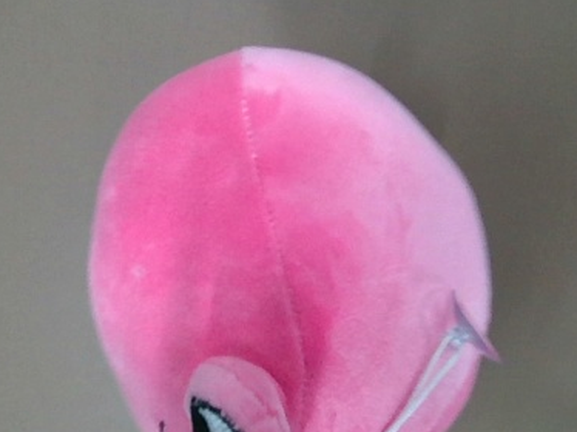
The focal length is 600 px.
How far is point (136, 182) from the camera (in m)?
0.200
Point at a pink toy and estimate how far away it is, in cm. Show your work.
Position in the image: (292, 259)
Edges: (116, 372), (483, 244)
Span in pixels = √((483 − 116)² + (372 − 244)²) = 389 px
Physical span ≈ 12.7 cm
Distance from the camera = focal length × physical span ÷ span in pixels = 600 × 12.7 ÷ 389 = 19.6 cm
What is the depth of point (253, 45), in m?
0.502
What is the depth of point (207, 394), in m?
0.148
